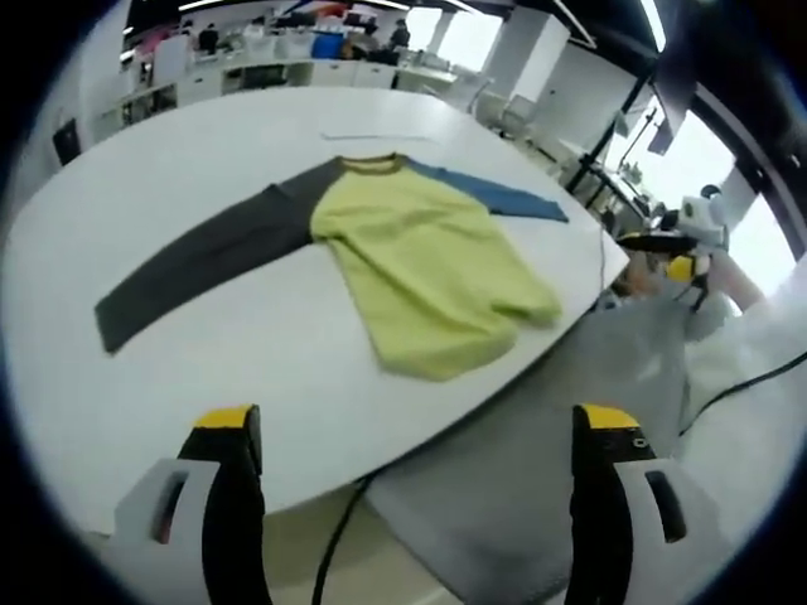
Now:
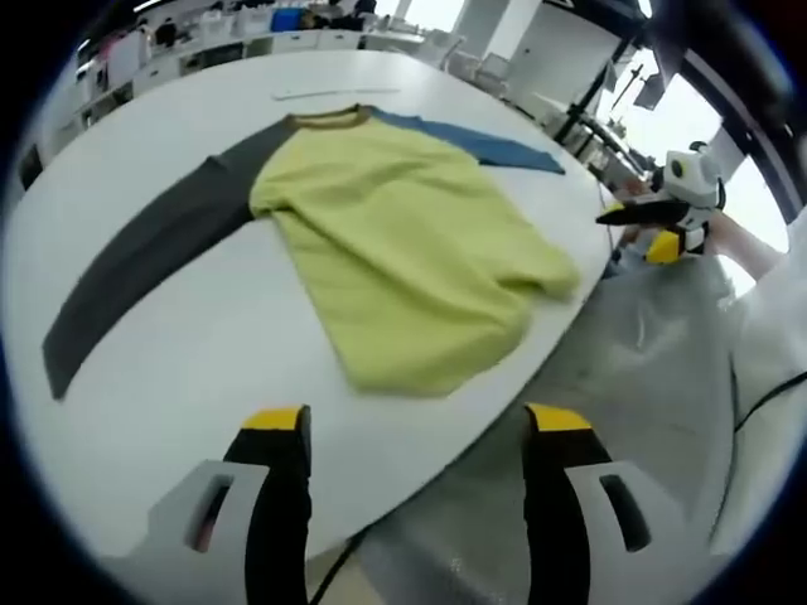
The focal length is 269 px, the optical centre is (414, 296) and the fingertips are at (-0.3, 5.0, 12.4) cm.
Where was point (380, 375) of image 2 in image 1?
[401, 362]
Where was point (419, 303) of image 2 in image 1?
[433, 316]
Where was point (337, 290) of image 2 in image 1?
[375, 301]
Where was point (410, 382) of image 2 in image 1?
[422, 369]
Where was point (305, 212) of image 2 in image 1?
[355, 243]
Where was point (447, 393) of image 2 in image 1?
[446, 380]
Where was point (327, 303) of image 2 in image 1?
[368, 310]
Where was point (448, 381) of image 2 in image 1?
[449, 372]
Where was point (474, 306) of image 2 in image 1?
[474, 323]
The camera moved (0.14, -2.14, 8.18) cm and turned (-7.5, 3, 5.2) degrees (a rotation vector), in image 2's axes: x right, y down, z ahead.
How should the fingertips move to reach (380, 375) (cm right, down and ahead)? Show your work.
Match in image 1: (401, 362)
Lens distortion: small
Without the rotation = (401, 362) rotated by (7.5, -3, -5.2) degrees = (392, 327)
Shift in y = 327 - 375 = -48 px
Pixels from centre = 327 - 296 = 31 px
Depth = (focal length · move down - pixels from centre · move ahead) / shift = (269 · (-2.14) - 31 · 8.18) / (-48) = (-575.66 - 253.58) / (-48) = -829.24 / (-48) = 17.3 cm
Right of the camera ≈ -2.3 cm
Down from the camera ≈ 5.3 cm
From the fingertips = (right, down, depth) - fingertips = (-2.3, 5.3, 17.3) - (-0.3, 5.0, 12.4) = (-2.0, 0.3, 4.9) cm
Would the fingertips close on that exact spot? no
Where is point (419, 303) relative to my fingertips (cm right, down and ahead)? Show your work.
Match in image 1: (433, 316)
Lens distortion: small
Without the rotation = (433, 316) rotated by (7.5, -3, -5.2) degrees = (419, 280)
Shift in y = 280 - 303 = -23 px
Pixels from centre = 280 - 296 = -16 px
Depth = (focal length · move down - pixels from centre · move ahead) / shift = (269 · (-2.14) - (-16) · 8.18) / (-23) = (-575.66 - (-130.88)) / (-23) = -444.78 / (-23) = 19.3 cm
Right of the camera = (x - centre x) · depth / focal length = (419 - 414) · 19.3 / 269 = 0.4 cm
Down from the camera = (y - centre y) · depth / focal length = (303 - 296) · 19.3 / 269 = 0.5 cm
From the fingertips = (right, down, depth) - fingertips = (0.4, 0.5, 19.3) - (-0.3, 5.0, 12.4) = (0.7, -4.5, 6.9) cm
Would the fingertips close on that exact spot? no
